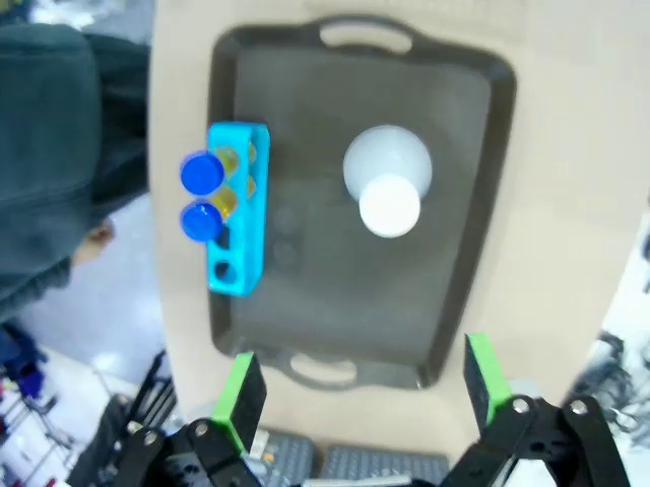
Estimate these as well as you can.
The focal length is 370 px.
With the translucent white conical flask near (387,188) set to zero depth, the low blue rack near (240,210) sits at 11.1 centimeters.
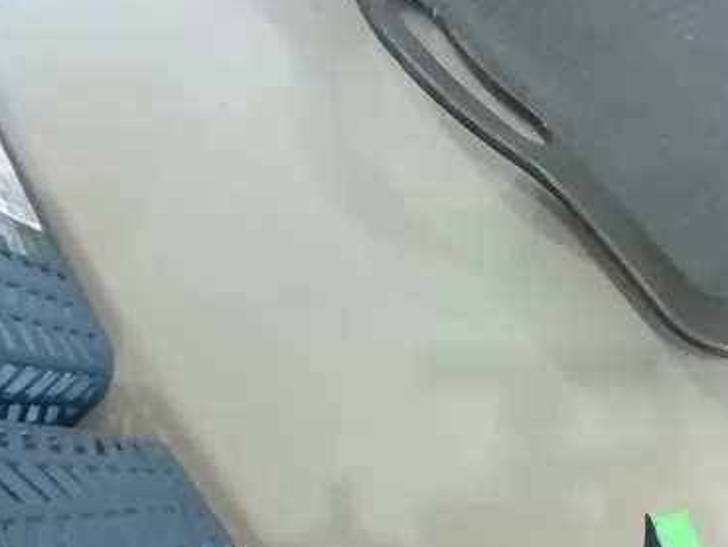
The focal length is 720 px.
With the surface at (705,275) set to zero depth, the surface at (54,137) sits at 8.6 centimeters.
